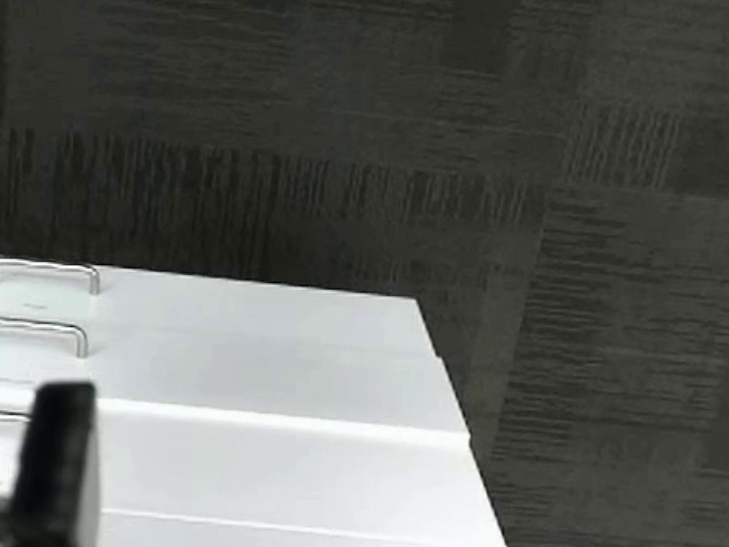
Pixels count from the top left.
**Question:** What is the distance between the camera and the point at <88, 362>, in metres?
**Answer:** 1.036 metres

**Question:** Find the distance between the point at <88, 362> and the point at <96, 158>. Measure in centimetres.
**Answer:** 32.7 centimetres

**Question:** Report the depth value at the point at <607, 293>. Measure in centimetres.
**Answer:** 143.7 centimetres

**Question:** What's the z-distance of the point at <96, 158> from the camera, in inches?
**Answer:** 50.6 inches

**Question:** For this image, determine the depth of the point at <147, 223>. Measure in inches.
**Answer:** 52.2 inches

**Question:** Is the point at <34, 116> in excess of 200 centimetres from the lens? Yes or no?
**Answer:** no

